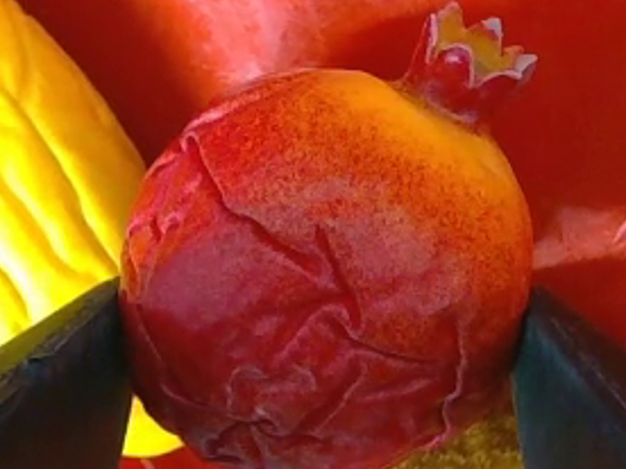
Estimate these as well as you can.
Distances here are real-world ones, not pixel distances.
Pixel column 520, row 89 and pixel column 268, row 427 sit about 0.076 meters from each other.
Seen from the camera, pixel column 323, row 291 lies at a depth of 0.121 meters.
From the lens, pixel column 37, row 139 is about 0.159 meters away.
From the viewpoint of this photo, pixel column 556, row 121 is 0.160 meters away.
